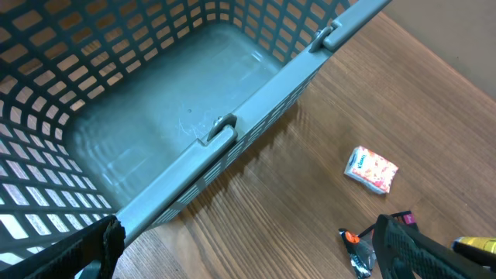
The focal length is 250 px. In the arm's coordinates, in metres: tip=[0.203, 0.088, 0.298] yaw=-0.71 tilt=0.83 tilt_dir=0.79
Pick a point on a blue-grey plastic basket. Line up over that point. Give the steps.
Blue-grey plastic basket: at (149, 84)
Where the gripper would land: (232, 236)
Offset right in the image: about -0.150 m
Offset up in the image: about 0.243 m
Image right, in the arm's axes = (cos(yaw), sin(yaw)) = (cos(-0.71), sin(-0.71)) = (0.758, -0.652)
Image up, in the arm's axes = (-sin(yaw), cos(yaw)) = (0.652, 0.758)
Move = offset right * image right + offset up * image up = -0.150 * (0.758, -0.652) + 0.243 * (0.652, 0.758) = (0.045, 0.282) m
Goal = tip + move = (0.203, 0.088) + (0.045, 0.282) = (0.248, 0.370) m
Length of the move = sqrt(0.045^2 + 0.282^2) = 0.286 m
Lined up before moving (within 0.02 m)? 0.286 >= 0.02, so no
